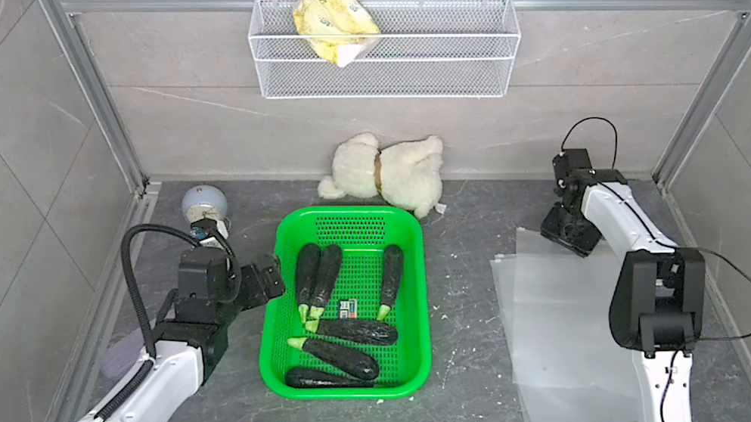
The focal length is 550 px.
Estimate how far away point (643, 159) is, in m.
1.24
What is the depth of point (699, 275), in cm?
67.8
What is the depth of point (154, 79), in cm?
108.0
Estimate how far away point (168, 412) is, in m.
0.56
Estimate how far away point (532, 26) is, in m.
0.99
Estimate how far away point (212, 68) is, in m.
1.05
